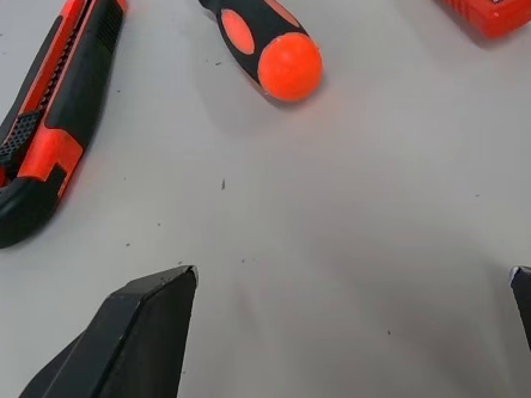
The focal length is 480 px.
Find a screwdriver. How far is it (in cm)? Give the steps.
Position in the image: (264, 37)
Edges: (232, 53), (284, 8)
Span in pixels = √((284 − 232)² + (53 − 8)²) = 69 px
True span ≈ 2.2 cm
Depth = focal length × true span / span in pixels = 480 × 2.2 / 69 = 15.3 cm
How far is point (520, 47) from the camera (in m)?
0.139
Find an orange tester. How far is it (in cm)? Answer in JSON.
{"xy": [496, 1], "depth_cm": 13.4}
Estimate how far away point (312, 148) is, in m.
0.141
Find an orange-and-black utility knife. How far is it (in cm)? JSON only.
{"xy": [44, 135], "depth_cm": 15.8}
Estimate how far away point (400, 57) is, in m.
0.150
